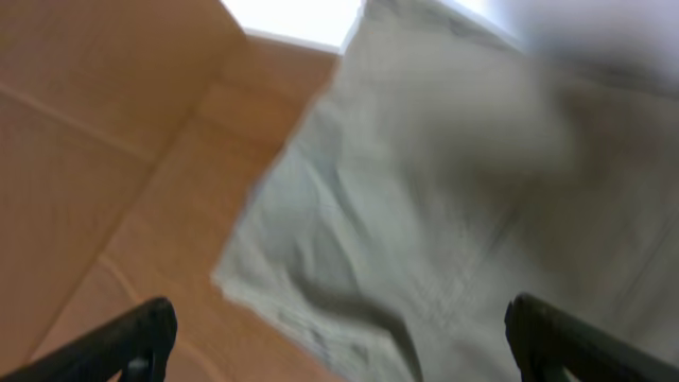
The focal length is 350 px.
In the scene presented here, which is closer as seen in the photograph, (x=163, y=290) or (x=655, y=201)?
(x=655, y=201)

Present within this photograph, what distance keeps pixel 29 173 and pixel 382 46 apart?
0.36 metres

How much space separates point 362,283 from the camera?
25.1 cm

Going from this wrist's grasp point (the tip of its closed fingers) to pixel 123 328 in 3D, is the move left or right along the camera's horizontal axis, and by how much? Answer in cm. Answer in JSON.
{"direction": "left", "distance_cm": 4.7}

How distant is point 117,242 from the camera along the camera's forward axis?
41.8cm

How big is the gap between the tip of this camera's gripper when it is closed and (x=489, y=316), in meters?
0.16

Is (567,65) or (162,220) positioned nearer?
(567,65)

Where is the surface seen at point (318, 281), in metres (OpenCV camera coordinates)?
(-0.018, 0.069, 0.266)

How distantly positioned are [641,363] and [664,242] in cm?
19.7

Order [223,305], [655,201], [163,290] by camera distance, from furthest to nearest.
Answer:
[163,290] → [223,305] → [655,201]

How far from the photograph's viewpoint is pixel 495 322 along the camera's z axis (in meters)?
0.21

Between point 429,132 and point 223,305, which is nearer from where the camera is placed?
point 429,132

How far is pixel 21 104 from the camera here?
12.51 inches

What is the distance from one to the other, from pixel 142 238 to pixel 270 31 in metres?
0.30

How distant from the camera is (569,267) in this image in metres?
0.21

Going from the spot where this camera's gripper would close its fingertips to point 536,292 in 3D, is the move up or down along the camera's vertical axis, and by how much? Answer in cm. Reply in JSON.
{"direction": "down", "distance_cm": 2.9}

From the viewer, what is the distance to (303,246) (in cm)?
26.8

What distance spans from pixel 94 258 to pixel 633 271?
52.4cm

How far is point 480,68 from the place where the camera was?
22.8 centimetres

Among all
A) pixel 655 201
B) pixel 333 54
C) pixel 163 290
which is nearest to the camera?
pixel 655 201

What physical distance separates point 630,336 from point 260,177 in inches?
12.86

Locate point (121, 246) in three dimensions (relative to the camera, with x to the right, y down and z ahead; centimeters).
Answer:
(-26.8, 6.6, 41.4)

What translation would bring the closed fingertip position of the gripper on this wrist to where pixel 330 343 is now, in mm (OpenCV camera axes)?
(-8, 81, 166)

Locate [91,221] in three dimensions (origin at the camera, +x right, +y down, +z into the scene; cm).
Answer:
(-29.5, 3.4, 40.1)

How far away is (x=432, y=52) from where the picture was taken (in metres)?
0.23

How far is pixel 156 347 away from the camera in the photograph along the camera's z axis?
0.286 feet

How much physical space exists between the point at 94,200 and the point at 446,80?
402 mm
